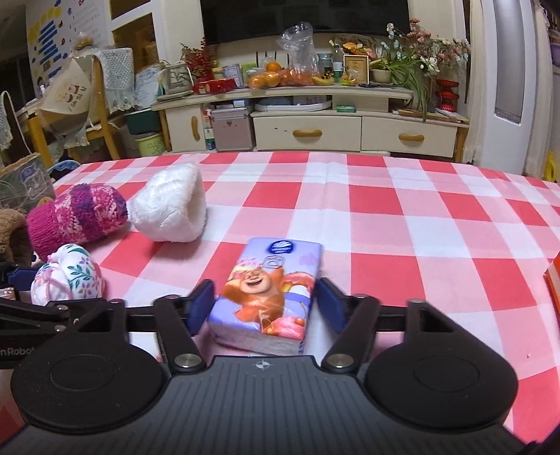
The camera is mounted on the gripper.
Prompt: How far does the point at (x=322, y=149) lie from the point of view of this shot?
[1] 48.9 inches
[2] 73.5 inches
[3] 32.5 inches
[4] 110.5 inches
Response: [1]

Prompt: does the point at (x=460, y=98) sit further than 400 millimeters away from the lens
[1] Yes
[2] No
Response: [1]

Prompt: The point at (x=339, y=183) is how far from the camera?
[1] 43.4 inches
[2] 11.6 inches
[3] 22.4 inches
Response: [2]

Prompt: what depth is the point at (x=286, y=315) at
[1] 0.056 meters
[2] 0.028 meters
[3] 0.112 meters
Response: [3]

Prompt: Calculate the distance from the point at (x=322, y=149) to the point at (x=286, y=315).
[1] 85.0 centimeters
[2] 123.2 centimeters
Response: [2]

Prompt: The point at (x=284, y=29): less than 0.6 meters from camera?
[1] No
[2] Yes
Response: [1]

